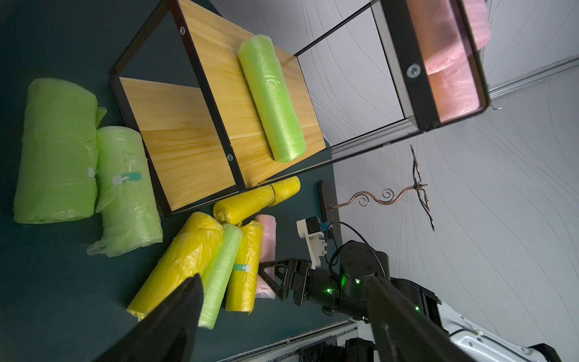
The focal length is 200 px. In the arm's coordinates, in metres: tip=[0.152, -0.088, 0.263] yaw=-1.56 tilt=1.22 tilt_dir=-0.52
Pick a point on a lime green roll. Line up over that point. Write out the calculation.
Lime green roll: at (256, 53)
Where the gripper would land: (101, 288)
Offset right in the image ≈ 0.015 m
Offset up in the image ≈ 0.229 m
Image right, in the arm's axes = (cos(yaw), sin(yaw)) = (cos(-1.56), sin(-1.56)) = (0.011, -1.000)
Image up, in the arm's axes = (-sin(yaw), cos(yaw)) = (1.000, 0.011)
Move = offset right × image right + offset up × image up = 0.015 × (0.011, -1.000) + 0.229 × (1.000, 0.011) = (0.229, -0.012) m
Target = tip + move = (0.152, -0.088) + (0.229, -0.012) = (0.381, -0.100) m
Length of the move = √(0.229² + (-0.012)²) = 0.229 m
Already lined up (within 0.02 m)? 0.229 ≥ 0.02, so no
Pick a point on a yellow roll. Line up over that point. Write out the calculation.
Yellow roll: at (242, 284)
Where the gripper would land: (101, 288)
Offset right in the image ≈ 0.178 m
Offset up in the image ≈ 0.004 m
Image right, in the arm's axes = (cos(yaw), sin(yaw)) = (cos(-1.56), sin(-1.56)) = (0.011, -1.000)
Image up, in the arm's axes = (-sin(yaw), cos(yaw)) = (1.000, 0.011)
Move = offset right × image right + offset up × image up = 0.178 × (0.011, -1.000) + 0.004 × (1.000, 0.011) = (0.006, -0.178) m
Target = tip + move = (0.152, -0.088) + (0.006, -0.178) = (0.158, -0.266) m
Length of the move = √(0.006² + (-0.178)²) = 0.178 m
Already lined up (within 0.02 m)? 0.178 ≥ 0.02, so no
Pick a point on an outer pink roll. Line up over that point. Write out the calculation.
Outer pink roll: at (264, 292)
Where the gripper would land: (101, 288)
Offset right in the image ≈ 0.233 m
Offset up in the image ≈ -0.008 m
Image right, in the arm's axes = (cos(yaw), sin(yaw)) = (cos(-1.56), sin(-1.56)) = (0.011, -1.000)
Image up, in the arm's axes = (-sin(yaw), cos(yaw)) = (1.000, 0.011)
Move = offset right × image right + offset up × image up = 0.233 × (0.011, -1.000) + (-0.008) × (1.000, 0.011) = (-0.005, -0.233) m
Target = tip + move = (0.152, -0.088) + (-0.005, -0.233) = (0.147, -0.321) m
Length of the move = √((-0.005)² + (-0.233)²) = 0.233 m
Already lined up (within 0.02 m)? 0.233 ≥ 0.02, so no
